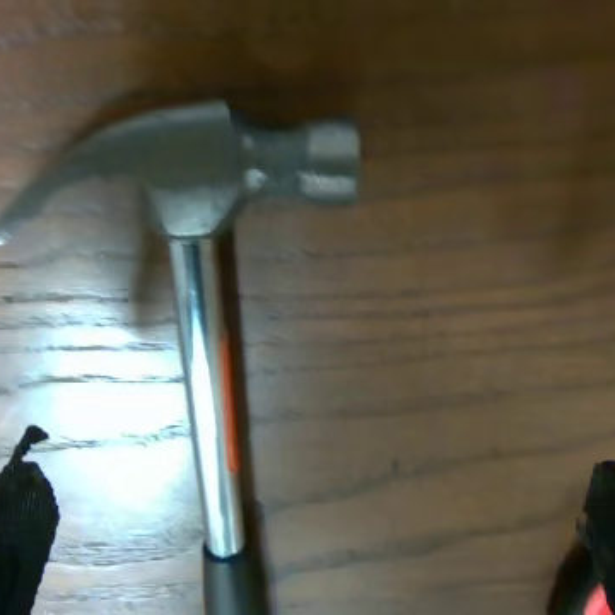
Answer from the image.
how much distance between gripper fingers and the hammer @ (207, 163)
Measure in inches. -> 2.4 inches.
